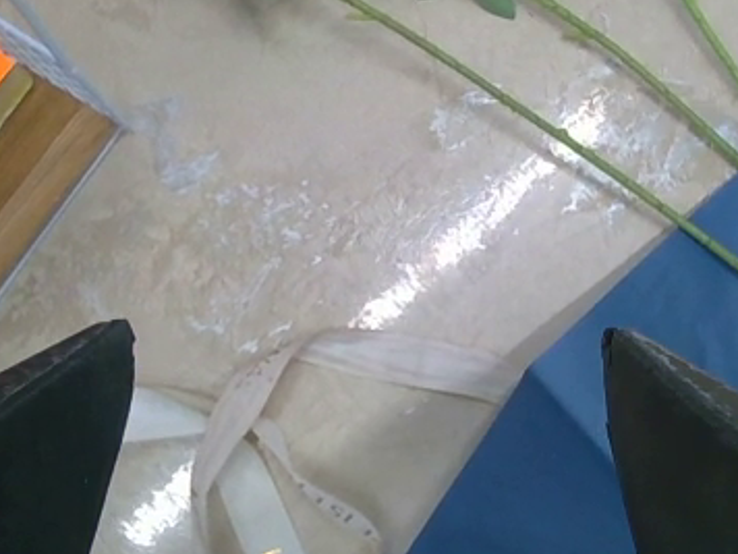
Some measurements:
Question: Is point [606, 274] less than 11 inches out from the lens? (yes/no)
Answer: no

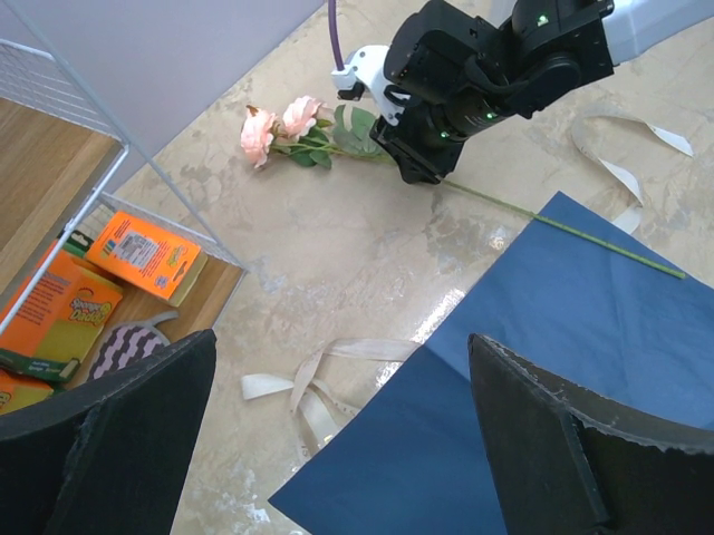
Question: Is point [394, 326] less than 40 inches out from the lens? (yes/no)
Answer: yes

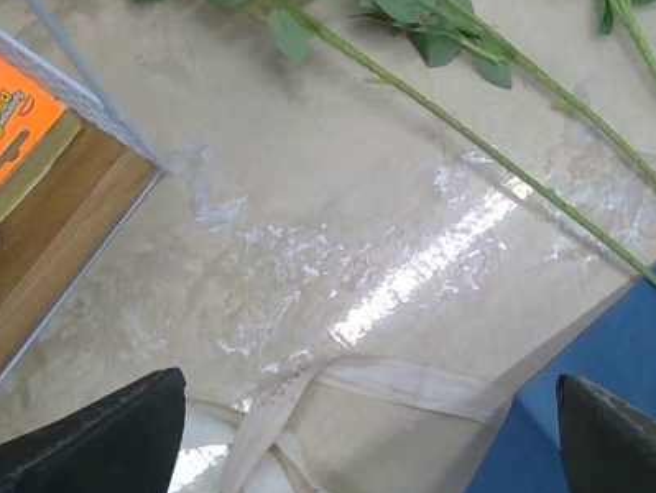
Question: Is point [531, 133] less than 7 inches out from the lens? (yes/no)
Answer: no

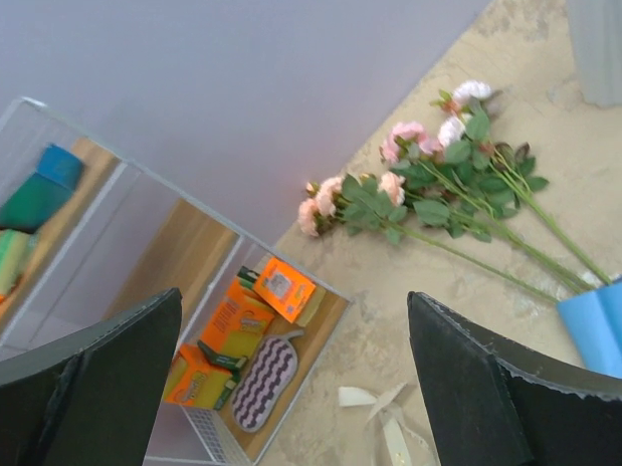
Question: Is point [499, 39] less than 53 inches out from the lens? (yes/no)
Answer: yes

